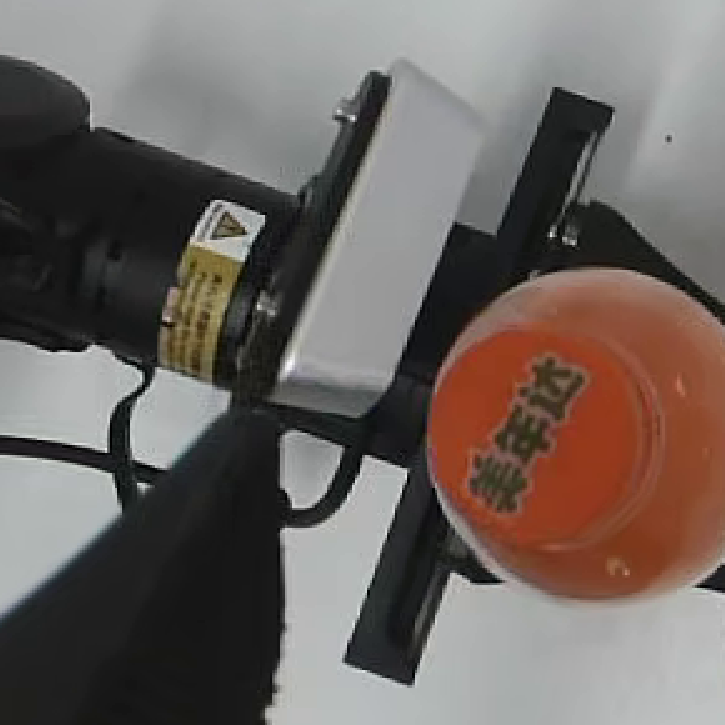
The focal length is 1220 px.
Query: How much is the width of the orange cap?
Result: Around 3.0 cm.
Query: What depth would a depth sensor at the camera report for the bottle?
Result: Around 16.5 cm.
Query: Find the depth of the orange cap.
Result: Around 16.5 cm.
